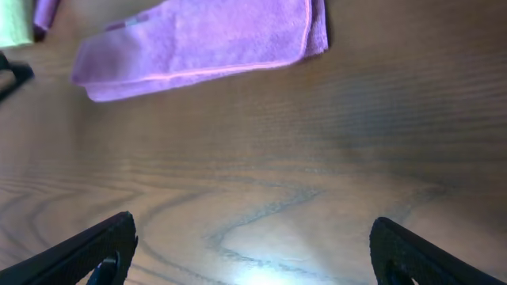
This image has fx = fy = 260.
[request] Relative to the hand, does the lilac cloth @ (x=191, y=42) fall on the left or right?
[reply] Left.
[request] How far should the end effector advance along its axis to be level with the lilac cloth @ (x=191, y=42) (centimetres)?
[reply] 22.4 centimetres.
[request] wrist camera vertical offset from the gripper axis to the lilac cloth @ (x=191, y=42)
I need it in centimetres.
[reply] Up: 5.3 centimetres.
